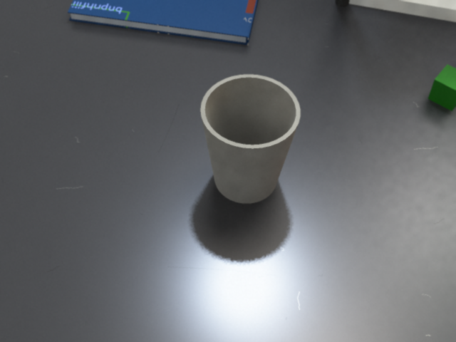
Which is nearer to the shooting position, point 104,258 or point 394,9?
point 104,258

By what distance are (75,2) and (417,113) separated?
12.60 inches

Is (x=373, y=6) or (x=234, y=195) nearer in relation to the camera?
(x=234, y=195)

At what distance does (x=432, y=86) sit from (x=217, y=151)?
0.700 ft

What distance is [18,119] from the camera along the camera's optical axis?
1.936 ft

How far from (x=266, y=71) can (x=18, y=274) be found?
0.270m

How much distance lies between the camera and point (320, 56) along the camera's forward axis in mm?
643

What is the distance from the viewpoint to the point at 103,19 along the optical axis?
659 millimetres

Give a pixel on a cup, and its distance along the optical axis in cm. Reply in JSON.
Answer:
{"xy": [249, 122], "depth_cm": 54.6}

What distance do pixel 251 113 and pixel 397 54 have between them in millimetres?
182

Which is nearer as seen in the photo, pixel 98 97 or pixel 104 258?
pixel 104 258

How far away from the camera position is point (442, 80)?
1.956ft

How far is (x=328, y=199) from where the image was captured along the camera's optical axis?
0.549m

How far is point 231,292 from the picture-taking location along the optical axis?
49.9cm

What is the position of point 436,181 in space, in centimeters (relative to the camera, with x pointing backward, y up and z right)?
(-56.1, -0.8, 16.1)

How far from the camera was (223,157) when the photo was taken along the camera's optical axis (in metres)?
0.499

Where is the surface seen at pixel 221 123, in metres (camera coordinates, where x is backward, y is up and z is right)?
(-0.536, 0.035, -0.005)

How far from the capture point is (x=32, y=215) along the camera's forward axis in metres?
0.533
